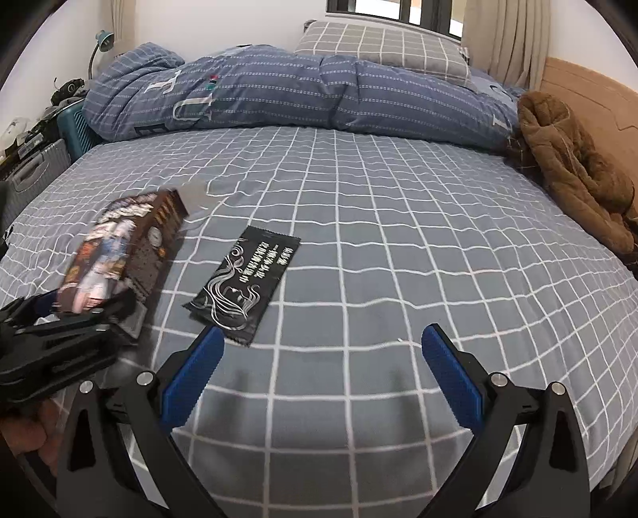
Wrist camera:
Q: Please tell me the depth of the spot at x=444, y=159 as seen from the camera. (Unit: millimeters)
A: 520 mm
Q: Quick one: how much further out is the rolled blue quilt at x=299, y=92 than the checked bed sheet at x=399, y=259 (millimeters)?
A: 282 mm
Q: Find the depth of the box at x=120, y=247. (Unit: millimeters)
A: 149 mm
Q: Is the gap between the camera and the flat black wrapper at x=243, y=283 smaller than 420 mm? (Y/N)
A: Y
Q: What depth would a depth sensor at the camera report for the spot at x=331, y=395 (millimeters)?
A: 142 mm
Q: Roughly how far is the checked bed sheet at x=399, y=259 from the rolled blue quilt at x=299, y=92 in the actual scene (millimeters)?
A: 531 mm
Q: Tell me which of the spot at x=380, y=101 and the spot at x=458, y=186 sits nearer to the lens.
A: the spot at x=458, y=186
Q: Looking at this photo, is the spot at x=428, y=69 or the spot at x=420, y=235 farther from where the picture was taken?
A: the spot at x=428, y=69
